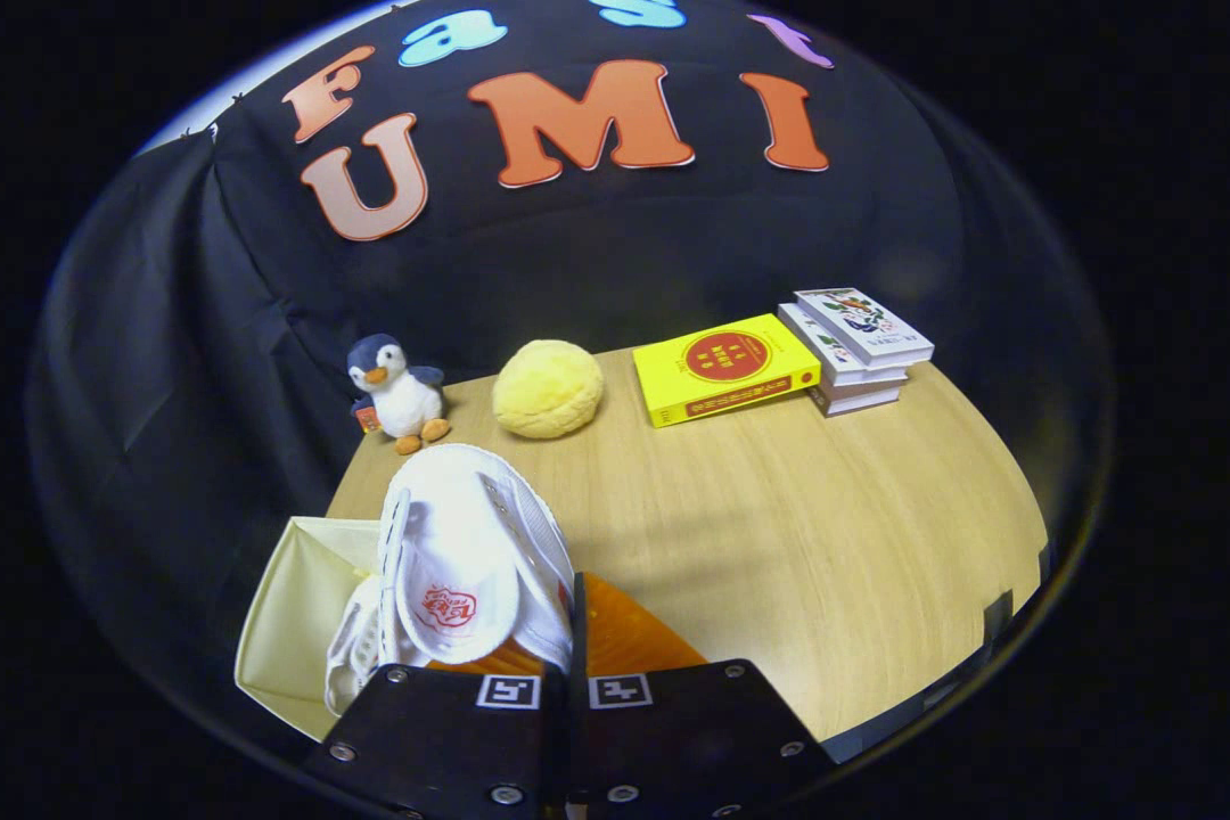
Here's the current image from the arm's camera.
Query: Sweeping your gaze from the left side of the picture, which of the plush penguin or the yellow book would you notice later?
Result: the yellow book
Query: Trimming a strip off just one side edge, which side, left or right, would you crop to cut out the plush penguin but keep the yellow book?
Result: left
